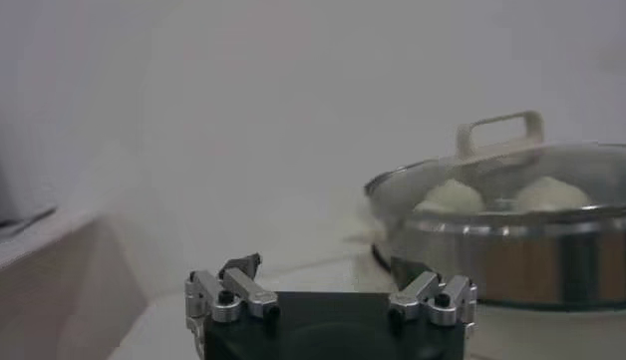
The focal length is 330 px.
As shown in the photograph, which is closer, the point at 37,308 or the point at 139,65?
the point at 37,308

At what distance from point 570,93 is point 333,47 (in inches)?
20.07

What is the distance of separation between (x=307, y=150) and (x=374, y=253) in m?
0.34

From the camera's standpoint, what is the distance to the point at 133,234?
26.60 inches

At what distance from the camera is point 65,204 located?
2.158ft

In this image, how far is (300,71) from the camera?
2.152 ft

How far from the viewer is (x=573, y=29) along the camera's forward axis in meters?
0.67

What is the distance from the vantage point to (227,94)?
0.65 metres

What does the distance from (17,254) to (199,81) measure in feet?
1.32

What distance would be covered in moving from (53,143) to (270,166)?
1.409ft

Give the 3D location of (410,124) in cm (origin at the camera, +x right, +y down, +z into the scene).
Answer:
(20.3, -11.7, 68.6)

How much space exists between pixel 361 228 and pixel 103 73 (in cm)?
59.9

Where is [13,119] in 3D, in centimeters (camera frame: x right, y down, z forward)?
(-58.1, -11.8, 63.0)

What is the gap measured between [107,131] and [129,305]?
36.1cm

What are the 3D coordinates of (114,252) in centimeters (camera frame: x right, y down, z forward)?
(-41.5, 15.1, 67.8)

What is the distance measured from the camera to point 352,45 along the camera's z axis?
25.86 inches

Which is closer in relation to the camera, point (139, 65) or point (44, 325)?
point (44, 325)

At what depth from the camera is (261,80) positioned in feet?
2.14

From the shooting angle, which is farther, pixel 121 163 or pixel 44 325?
pixel 121 163

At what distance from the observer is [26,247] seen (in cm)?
46.6

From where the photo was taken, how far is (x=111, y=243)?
67.5cm
